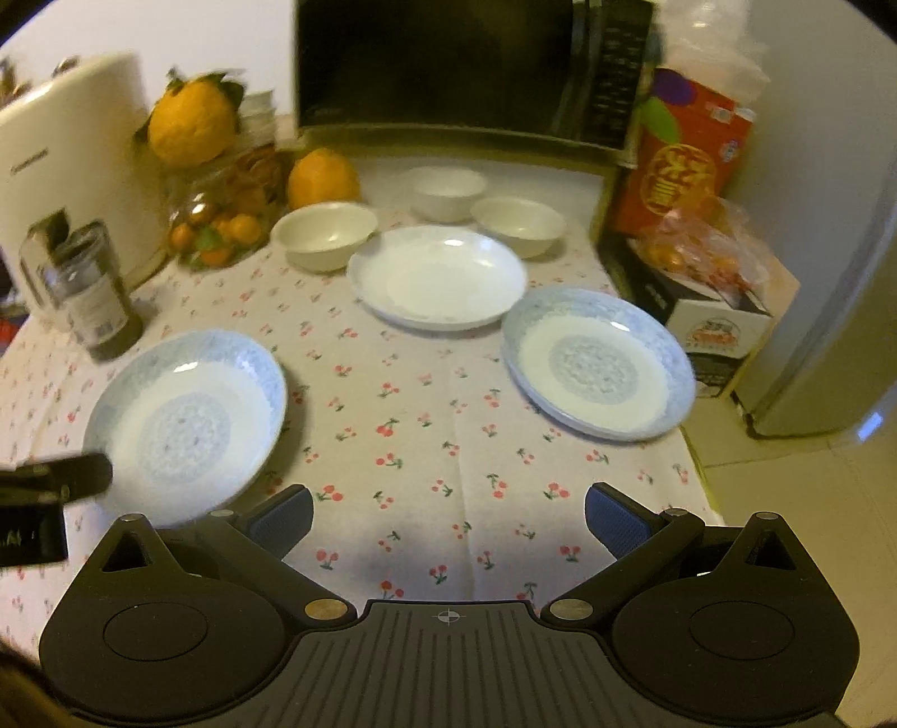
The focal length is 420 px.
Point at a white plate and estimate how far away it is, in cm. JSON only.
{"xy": [425, 276], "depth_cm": 43.0}
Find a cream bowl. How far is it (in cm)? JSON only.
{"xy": [449, 183], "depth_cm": 54.3}
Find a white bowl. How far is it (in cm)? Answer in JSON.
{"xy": [319, 236], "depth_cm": 44.8}
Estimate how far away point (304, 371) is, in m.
0.33
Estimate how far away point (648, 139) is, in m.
0.59
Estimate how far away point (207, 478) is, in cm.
24.8
